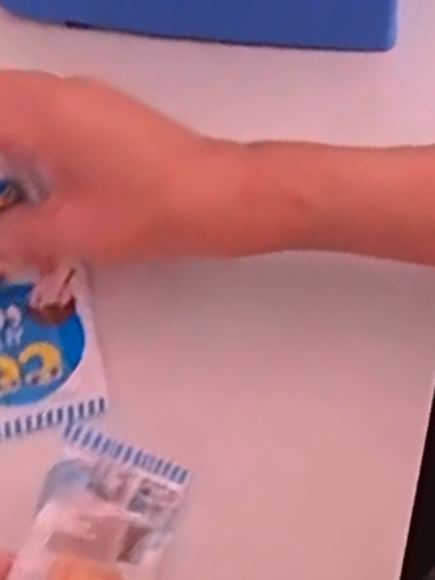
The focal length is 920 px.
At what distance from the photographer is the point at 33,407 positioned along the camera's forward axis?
0.396 metres

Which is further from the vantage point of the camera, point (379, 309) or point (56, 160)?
point (379, 309)

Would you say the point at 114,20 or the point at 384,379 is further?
the point at 114,20

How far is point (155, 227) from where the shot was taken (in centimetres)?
35.4

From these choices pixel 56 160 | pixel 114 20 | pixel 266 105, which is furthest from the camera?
pixel 266 105

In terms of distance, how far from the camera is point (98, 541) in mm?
343

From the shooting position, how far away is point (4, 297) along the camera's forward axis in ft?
1.371

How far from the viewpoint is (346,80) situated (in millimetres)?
519

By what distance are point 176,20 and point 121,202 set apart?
149 millimetres

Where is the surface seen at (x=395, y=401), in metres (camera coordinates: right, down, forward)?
(0.077, 0.048, 0.399)

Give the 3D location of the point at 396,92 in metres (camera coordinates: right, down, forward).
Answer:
(0.103, -0.114, 0.517)

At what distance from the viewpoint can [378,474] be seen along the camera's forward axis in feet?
1.316

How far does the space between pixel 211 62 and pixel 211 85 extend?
0.53 inches

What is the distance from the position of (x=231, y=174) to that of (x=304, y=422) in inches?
4.90

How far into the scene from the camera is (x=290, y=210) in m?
0.346

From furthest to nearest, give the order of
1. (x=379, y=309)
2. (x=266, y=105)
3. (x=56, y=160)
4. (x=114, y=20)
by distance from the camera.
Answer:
(x=266, y=105) > (x=114, y=20) > (x=379, y=309) > (x=56, y=160)

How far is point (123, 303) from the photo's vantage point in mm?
416

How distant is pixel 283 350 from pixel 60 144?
0.136m

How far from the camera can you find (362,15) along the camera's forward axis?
44.7 cm

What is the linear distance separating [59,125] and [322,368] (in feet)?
0.510

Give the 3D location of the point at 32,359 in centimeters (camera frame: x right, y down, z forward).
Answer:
(-7.7, 2.8, 40.4)

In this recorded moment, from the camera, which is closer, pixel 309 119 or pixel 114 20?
pixel 114 20

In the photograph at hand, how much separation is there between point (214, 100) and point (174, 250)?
0.634 ft
